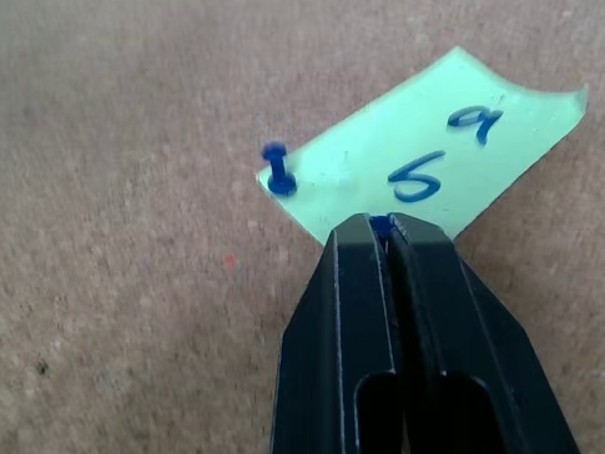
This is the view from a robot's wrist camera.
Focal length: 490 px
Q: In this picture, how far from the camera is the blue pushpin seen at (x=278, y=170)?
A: ~13.2 centimeters
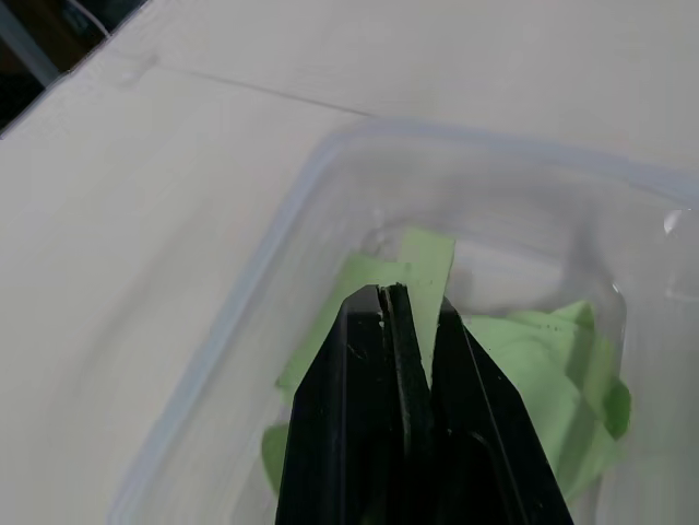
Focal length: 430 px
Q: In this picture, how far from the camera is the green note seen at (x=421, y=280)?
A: ~8.3 centimeters
